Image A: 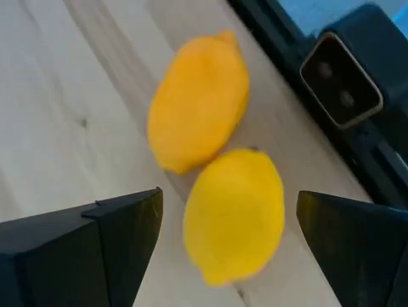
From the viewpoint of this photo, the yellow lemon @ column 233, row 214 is 126 millimeters away.
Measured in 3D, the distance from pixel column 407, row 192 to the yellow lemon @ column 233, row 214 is 111 millimeters.
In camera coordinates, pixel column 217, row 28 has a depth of 193 millimeters.
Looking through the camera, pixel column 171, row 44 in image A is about 194 millimeters away.
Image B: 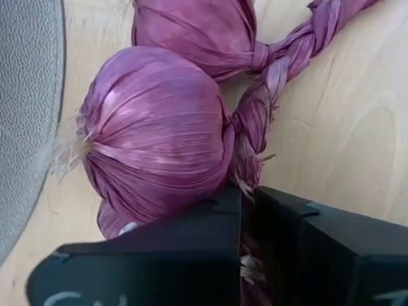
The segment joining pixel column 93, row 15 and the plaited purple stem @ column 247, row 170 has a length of 96 millimeters.
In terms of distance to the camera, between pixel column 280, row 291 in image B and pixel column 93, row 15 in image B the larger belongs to pixel column 93, row 15 in image B.
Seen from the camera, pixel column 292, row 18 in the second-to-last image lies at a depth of 188 millimeters.
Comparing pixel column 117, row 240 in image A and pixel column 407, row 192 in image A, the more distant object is pixel column 407, row 192 in image A.
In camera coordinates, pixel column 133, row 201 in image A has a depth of 82 millimeters.
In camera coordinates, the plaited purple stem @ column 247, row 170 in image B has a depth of 99 millimeters.
